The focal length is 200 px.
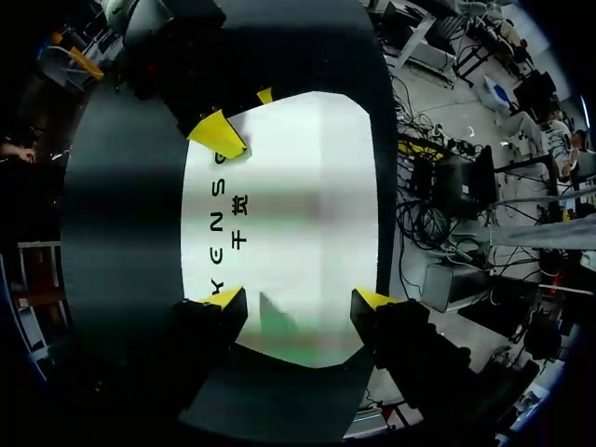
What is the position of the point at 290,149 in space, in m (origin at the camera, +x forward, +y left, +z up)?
(0.121, 0.006, 0.045)

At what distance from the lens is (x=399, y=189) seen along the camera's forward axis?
89.5 centimetres

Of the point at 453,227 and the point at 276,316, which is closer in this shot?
the point at 276,316

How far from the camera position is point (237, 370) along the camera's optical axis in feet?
0.652

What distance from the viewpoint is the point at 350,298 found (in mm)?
114

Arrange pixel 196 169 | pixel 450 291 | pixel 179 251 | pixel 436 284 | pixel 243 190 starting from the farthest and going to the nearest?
pixel 436 284 > pixel 450 291 > pixel 179 251 > pixel 196 169 > pixel 243 190

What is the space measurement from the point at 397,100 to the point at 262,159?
1.356m

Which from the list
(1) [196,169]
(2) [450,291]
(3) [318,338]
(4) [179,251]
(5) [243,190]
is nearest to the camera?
(3) [318,338]

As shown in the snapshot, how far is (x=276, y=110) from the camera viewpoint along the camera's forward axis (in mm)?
127

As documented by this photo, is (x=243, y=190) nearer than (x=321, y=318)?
No

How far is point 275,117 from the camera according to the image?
127mm

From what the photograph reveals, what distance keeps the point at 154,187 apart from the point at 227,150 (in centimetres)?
15.7

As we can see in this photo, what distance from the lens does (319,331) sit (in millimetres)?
108

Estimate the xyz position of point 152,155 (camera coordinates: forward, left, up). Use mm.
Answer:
(206, 204, 89)

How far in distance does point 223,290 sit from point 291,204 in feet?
0.289

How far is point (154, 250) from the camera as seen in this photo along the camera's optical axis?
0.202 meters

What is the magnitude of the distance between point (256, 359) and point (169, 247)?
0.180 meters

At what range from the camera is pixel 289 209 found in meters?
0.119

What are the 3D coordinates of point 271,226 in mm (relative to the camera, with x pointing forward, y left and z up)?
(123, 18, -5)

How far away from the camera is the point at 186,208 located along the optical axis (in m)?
0.166

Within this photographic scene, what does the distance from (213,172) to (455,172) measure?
102.2cm

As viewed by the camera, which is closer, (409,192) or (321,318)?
(321,318)

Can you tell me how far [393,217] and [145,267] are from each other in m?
0.328
